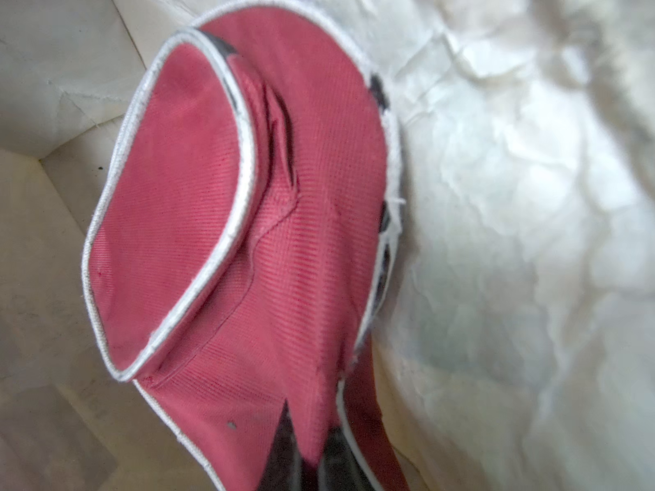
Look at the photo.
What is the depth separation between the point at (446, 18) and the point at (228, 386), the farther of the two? About 3.7 centimetres.
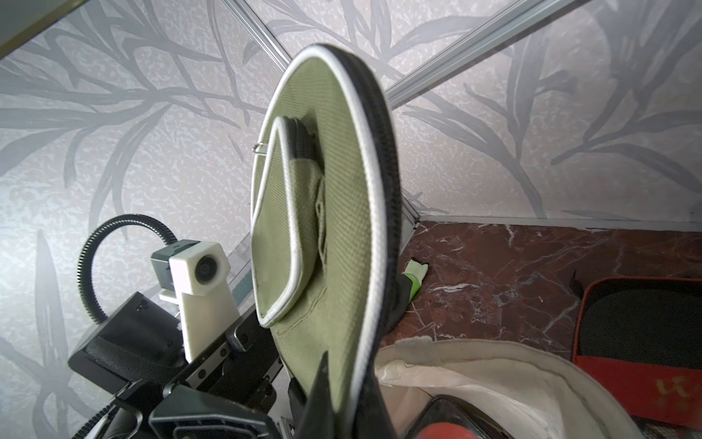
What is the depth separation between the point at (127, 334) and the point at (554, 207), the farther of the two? About 33.7 centimetres.
